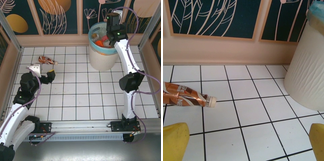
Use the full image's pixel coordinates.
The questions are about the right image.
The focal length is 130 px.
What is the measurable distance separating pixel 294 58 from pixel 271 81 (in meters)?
0.135

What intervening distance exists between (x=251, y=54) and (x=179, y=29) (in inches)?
12.38

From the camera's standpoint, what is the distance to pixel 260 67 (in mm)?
622

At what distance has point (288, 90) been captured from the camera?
20.24 inches

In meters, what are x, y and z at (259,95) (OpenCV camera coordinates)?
(0.057, 0.053, 0.486)

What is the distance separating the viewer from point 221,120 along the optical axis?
38.1 cm

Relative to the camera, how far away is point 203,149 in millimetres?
315

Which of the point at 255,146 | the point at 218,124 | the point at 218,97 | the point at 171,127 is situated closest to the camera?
the point at 171,127

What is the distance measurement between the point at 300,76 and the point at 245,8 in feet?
1.044

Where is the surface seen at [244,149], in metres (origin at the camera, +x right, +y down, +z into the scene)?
(0.004, 0.175, 0.331)

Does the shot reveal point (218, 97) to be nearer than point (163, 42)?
Yes

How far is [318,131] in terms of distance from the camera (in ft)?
0.266

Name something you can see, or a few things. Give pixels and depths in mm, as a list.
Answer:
- brown bottle (180,96): 361 mm

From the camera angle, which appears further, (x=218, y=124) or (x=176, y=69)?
(x=176, y=69)

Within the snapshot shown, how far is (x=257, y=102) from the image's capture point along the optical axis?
1.498 ft

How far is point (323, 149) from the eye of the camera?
0.076 m

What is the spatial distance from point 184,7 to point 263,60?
40.2 cm

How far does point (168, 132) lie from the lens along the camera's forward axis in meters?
0.077
